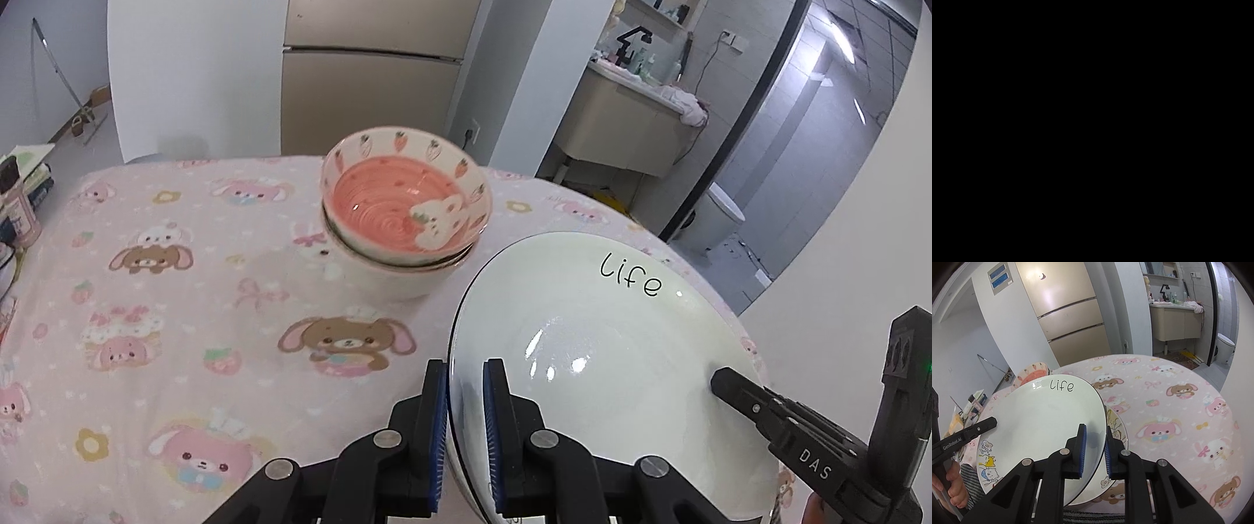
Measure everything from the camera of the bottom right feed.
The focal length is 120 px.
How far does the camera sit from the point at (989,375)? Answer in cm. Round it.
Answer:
roughly 222 centimeters
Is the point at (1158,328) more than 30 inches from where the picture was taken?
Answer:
yes
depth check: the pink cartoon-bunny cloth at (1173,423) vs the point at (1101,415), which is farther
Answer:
the pink cartoon-bunny cloth at (1173,423)
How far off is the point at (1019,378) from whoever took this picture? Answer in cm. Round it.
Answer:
roughly 32 centimeters
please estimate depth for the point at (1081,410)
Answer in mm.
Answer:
roughly 152 millimeters
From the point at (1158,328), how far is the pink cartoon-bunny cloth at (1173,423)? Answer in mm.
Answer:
roughly 1273 millimeters
